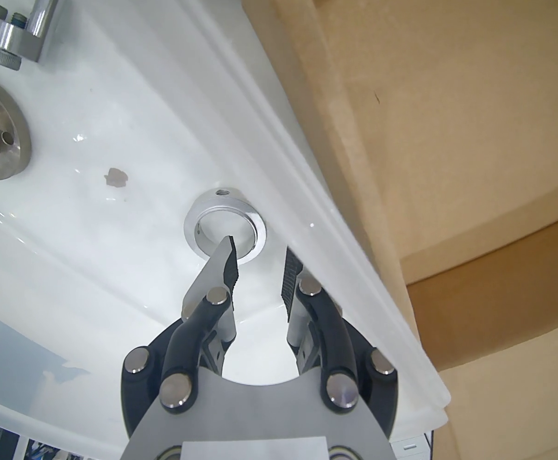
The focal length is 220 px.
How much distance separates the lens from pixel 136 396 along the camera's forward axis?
0.198 ft

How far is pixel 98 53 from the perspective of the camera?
92 mm

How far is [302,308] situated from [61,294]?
0.219 metres

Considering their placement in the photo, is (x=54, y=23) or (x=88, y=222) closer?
(x=54, y=23)

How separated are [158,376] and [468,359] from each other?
6.80 inches

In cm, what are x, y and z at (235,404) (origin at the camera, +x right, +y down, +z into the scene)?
(-1.2, 4.7, 5.8)

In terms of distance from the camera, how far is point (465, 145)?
122 millimetres

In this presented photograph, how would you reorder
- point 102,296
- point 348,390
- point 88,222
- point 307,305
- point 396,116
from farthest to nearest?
point 102,296 > point 88,222 > point 396,116 > point 307,305 > point 348,390

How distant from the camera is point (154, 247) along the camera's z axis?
0.508ft

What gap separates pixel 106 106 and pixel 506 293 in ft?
0.890

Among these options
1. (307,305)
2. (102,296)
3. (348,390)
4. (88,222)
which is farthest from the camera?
(102,296)

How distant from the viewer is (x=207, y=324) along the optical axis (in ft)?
0.244

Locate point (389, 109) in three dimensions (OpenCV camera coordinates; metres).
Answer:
(0.057, -0.061, 0.111)

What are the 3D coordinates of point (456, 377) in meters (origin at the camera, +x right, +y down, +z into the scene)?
(0.114, 0.095, 0.137)

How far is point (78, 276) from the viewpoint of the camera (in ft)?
0.545

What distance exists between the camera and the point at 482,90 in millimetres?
106

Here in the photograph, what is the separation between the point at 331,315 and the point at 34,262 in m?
0.226

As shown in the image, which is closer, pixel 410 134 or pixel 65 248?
pixel 410 134

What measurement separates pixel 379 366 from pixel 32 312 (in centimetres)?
29.6

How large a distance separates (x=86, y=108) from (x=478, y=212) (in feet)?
0.805

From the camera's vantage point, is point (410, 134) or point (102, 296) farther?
point (102, 296)

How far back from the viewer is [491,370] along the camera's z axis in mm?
134

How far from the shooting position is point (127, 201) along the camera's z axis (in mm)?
134
